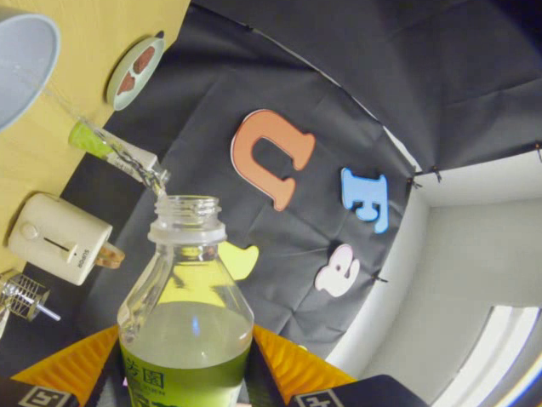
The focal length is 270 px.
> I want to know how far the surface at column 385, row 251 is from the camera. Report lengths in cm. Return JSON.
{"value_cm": 132.3}
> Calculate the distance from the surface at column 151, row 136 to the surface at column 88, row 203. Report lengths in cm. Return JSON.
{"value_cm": 27.1}
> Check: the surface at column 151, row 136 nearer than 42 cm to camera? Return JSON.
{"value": false}
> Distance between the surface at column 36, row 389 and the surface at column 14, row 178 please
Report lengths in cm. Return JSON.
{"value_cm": 43.1}
